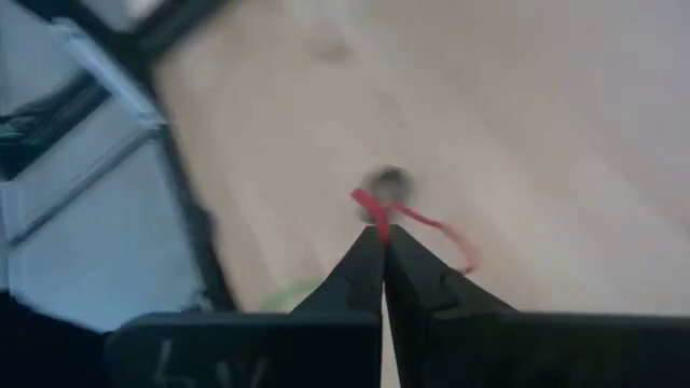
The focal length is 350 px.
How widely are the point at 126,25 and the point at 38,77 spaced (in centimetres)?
21.2

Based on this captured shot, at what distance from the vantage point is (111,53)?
0.452 m

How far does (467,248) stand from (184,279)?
11.23 inches

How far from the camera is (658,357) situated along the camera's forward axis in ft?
0.116

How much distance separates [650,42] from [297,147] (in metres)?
0.310

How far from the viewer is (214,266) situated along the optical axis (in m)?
0.362

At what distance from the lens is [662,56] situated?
0.265m

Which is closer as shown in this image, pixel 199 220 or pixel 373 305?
pixel 373 305

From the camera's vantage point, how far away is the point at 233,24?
46.2cm

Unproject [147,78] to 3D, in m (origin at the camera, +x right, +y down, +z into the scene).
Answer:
(-0.281, -0.162, 0.496)

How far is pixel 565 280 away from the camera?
0.247 metres

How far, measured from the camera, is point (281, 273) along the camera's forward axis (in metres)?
0.331

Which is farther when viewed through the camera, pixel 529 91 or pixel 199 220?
pixel 199 220

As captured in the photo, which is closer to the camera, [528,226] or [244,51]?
[528,226]

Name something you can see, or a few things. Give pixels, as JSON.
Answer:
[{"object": "red rubber band", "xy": [426, 225]}]

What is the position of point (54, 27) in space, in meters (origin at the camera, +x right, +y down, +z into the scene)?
(-0.338, -0.191, 0.405)

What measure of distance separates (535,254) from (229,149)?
32.2 cm

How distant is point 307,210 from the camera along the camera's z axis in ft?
1.115
